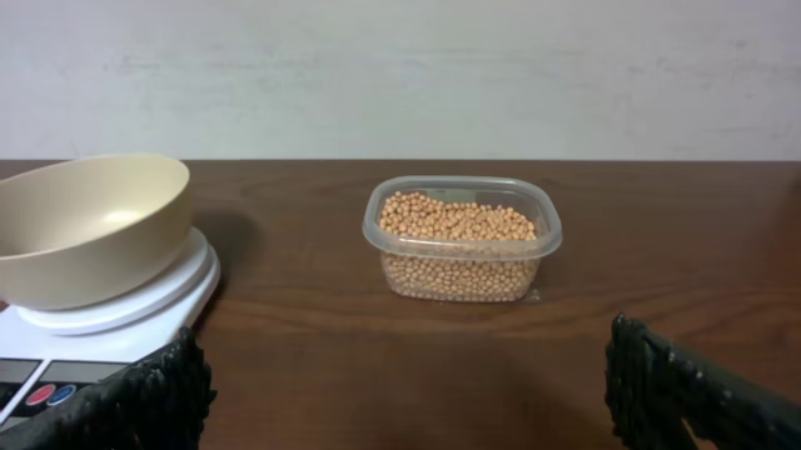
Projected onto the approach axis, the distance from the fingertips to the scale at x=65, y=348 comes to 150 mm.
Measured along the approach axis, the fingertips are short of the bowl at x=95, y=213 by 276 mm.
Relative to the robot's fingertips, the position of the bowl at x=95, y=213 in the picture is higher.
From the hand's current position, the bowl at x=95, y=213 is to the left.
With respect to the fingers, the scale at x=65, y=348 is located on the left.
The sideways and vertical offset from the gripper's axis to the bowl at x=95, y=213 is 287 mm to the left and 78 mm down.
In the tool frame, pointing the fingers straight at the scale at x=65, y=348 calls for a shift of 236 mm to the left and 128 mm down.
